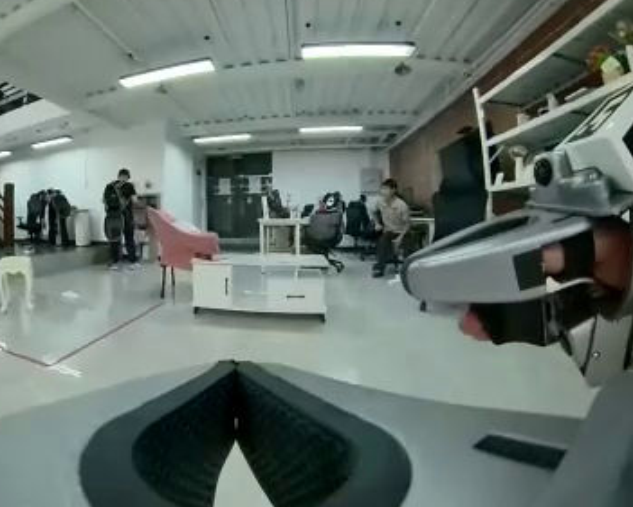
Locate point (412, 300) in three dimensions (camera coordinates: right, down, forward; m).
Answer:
(0.899, 0.438, 2.629)

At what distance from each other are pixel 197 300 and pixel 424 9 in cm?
361.4

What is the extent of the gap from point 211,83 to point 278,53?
110.1 centimetres

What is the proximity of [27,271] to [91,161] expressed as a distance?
145.61 inches

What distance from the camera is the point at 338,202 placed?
4242 millimetres

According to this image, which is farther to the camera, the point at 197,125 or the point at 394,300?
the point at 197,125

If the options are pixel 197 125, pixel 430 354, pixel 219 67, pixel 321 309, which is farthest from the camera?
pixel 197 125

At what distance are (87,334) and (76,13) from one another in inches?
120.03

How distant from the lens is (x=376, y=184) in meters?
5.444

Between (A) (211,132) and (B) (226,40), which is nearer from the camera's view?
(B) (226,40)

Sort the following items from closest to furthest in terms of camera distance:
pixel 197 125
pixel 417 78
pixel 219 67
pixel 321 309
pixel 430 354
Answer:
pixel 430 354 → pixel 321 309 → pixel 219 67 → pixel 417 78 → pixel 197 125

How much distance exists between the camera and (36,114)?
2729 mm

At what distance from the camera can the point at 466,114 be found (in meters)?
3.740

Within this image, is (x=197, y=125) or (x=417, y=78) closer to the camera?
(x=417, y=78)

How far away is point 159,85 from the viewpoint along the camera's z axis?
9.260 feet

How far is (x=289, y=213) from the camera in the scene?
12.439 feet

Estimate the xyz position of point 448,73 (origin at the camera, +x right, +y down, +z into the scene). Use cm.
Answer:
(205.3, -249.6, 351.4)

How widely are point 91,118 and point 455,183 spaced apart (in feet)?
17.511

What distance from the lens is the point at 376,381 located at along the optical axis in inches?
49.31

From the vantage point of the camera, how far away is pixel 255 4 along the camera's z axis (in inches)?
80.09

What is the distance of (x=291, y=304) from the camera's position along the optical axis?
192.6cm

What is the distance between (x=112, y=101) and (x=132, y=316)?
11.909 ft

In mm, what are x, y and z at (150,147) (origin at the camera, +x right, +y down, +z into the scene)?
(-2917, -1947, 4050)
